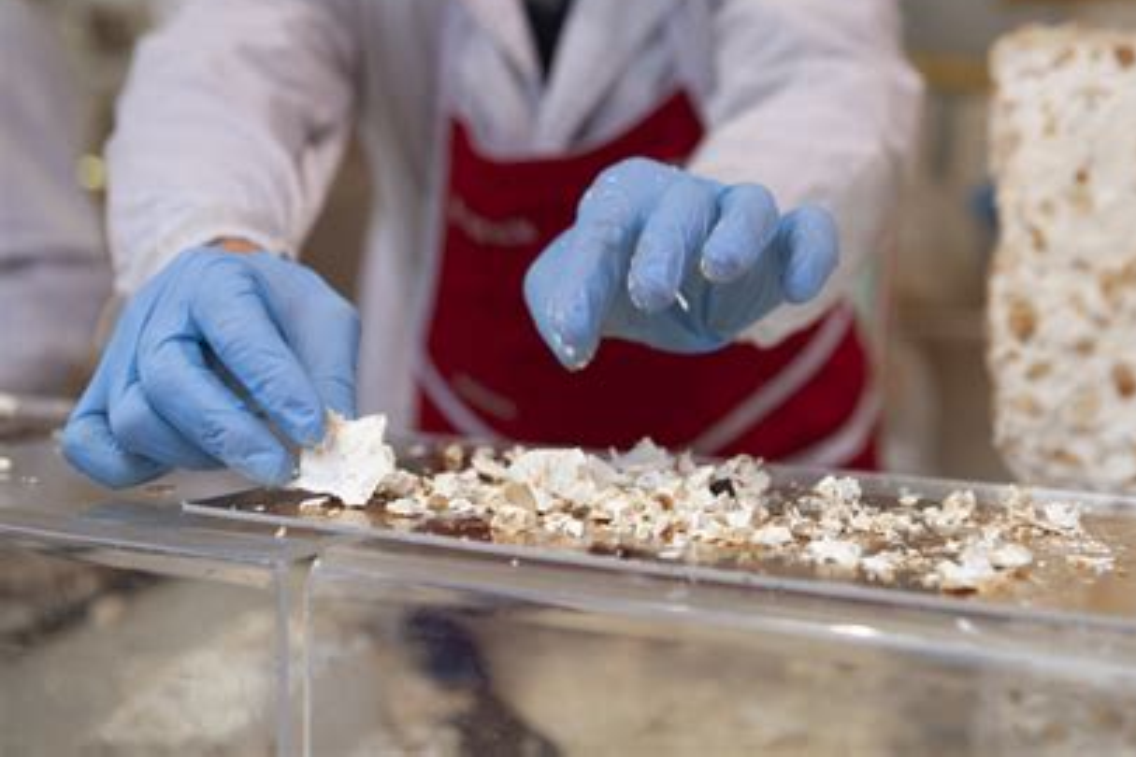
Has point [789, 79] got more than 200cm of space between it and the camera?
No
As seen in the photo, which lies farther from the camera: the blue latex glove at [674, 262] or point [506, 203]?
point [506, 203]
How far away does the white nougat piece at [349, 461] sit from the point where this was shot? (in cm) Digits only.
109
